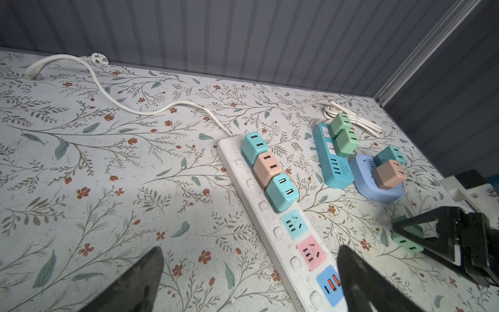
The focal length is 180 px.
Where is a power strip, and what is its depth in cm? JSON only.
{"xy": [309, 285], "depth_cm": 22.7}
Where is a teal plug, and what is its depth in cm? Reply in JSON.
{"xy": [281, 193], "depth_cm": 24.7}
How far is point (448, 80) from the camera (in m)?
0.546
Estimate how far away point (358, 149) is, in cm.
47.4
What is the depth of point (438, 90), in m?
0.570
